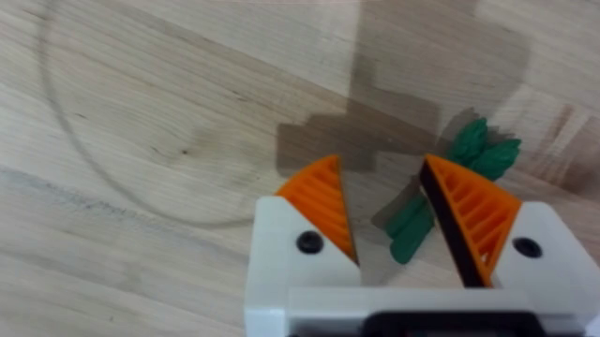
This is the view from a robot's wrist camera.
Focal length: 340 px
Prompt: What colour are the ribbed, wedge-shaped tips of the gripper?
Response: Bright orange

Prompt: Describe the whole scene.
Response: A white gripper with two orange, ribbed fingers reaches in from the bottom over a pale wooden surface. A green object that looks like a small bunch of asparagus lies partly hidden behind the right finger. The gripper casts a shadow on the wood, and a faint curved line runs across the left side.

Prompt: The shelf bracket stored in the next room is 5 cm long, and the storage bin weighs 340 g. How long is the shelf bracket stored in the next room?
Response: The shelf bracket is 5 cm long.

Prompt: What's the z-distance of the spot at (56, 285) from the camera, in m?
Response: 0.270 metres

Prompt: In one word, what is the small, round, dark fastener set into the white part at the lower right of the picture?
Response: Screw

